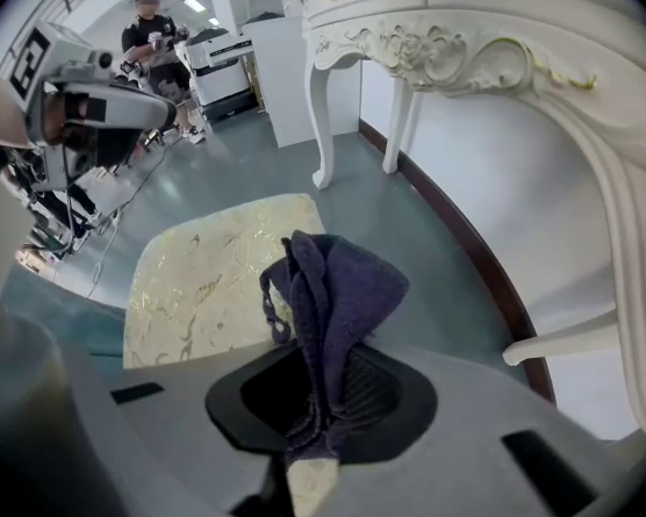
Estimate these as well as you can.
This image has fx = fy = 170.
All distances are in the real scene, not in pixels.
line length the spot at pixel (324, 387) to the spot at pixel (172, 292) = 161 mm
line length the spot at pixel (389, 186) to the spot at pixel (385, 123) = 389 mm
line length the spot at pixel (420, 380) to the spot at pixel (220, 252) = 177 mm
